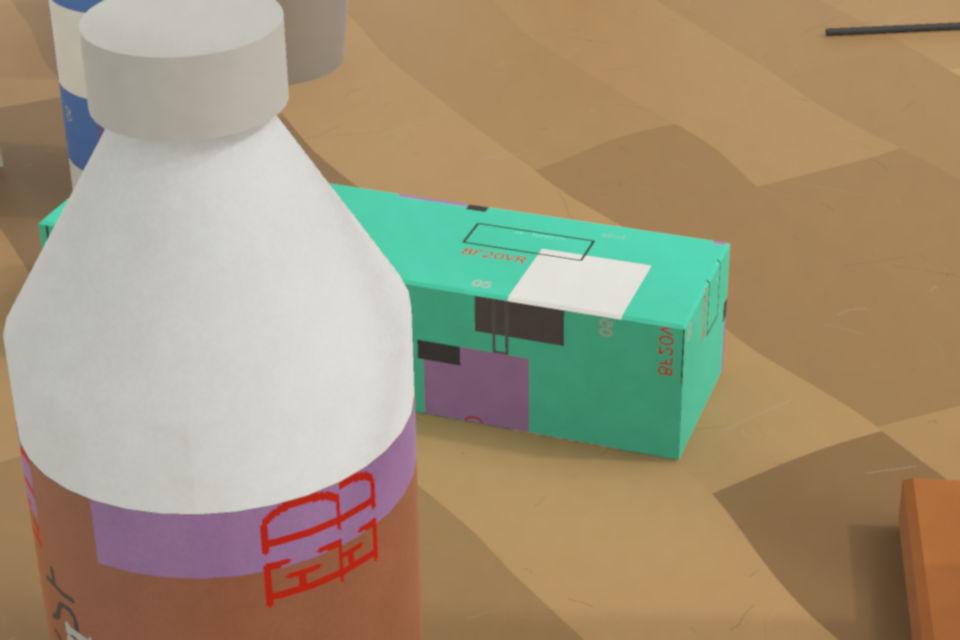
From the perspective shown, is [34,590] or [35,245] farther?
[35,245]

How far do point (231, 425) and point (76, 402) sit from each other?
0.078ft

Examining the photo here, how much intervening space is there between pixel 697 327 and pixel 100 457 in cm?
21.3

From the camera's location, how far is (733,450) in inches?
19.10

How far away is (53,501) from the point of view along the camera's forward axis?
1.006 feet

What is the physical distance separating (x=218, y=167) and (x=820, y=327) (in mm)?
281

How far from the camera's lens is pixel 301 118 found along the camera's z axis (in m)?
0.662

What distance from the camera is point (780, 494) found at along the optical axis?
0.469 metres

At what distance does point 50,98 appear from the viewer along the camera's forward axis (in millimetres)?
679

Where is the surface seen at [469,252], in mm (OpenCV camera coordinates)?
(-3, -17, 495)

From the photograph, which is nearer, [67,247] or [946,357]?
[67,247]

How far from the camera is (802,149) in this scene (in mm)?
636

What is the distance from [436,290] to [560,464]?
0.052 metres

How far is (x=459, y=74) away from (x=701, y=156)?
10.5cm

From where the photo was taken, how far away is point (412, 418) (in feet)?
1.055

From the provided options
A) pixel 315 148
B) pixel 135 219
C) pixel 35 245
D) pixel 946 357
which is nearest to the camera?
pixel 135 219

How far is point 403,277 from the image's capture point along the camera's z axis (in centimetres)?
48.4

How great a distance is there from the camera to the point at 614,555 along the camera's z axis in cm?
44.9

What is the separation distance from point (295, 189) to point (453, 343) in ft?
0.631

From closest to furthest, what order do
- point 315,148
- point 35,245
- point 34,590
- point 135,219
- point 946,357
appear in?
point 135,219
point 34,590
point 946,357
point 35,245
point 315,148

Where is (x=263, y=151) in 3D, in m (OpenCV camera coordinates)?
(-0.032, -0.025, 0.294)

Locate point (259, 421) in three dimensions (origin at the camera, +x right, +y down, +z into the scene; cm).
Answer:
(-3.2, 1.5, 29.0)

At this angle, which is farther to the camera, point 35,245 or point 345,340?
point 35,245
